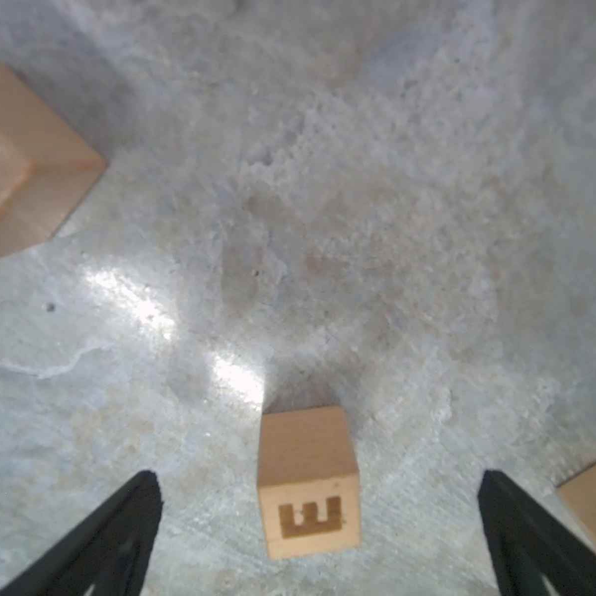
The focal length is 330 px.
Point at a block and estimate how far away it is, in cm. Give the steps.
Position in the image: (308, 473)
Opposite edges: (257, 488), (358, 475)
Apparent span = √((358 − 257)² + (488 − 475)²) = 102 px
Physical span ≈ 2.9 cm
Depth = focal length × physical span ÷ apparent span = 330 × 2.9 ÷ 102 = 9.4 cm
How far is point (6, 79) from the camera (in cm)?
7.4
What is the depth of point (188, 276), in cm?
10.1
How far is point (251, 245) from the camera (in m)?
0.10
